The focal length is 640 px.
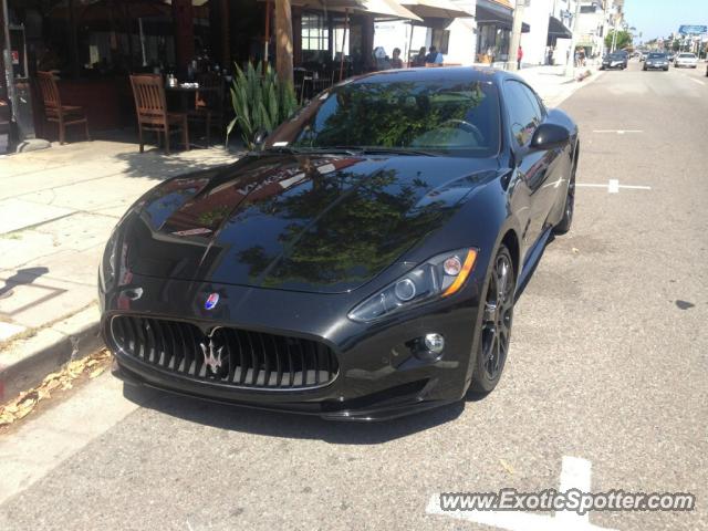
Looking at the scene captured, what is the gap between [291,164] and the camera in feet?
12.5

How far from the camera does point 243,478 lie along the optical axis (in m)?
2.64

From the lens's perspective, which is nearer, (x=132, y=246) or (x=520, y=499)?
(x=520, y=499)

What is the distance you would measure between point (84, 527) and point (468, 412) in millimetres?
1740

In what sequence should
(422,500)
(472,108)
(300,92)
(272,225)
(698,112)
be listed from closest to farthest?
(422,500), (272,225), (472,108), (300,92), (698,112)

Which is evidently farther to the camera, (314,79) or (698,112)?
(698,112)

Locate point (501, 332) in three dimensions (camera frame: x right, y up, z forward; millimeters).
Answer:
(769, -348, 3322)

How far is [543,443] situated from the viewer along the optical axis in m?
2.87

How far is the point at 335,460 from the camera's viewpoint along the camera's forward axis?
9.04 feet

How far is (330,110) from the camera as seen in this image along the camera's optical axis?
443cm

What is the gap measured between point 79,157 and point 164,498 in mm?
7443

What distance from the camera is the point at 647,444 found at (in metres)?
2.85

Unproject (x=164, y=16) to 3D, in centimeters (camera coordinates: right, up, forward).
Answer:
(-384, 505, 1293)

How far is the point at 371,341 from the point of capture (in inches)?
98.3

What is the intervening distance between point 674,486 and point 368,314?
141 cm

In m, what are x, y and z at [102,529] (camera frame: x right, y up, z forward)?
(-0.94, -0.99, 2.38)

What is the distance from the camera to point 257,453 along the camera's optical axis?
281cm

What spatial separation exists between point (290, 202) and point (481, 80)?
1.87 metres

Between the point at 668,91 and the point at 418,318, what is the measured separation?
28951 mm

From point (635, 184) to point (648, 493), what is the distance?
6.81 m

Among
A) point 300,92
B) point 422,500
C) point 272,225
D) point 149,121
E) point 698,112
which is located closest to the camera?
point 422,500

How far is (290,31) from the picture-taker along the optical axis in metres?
7.82

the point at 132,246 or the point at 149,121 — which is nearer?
the point at 132,246
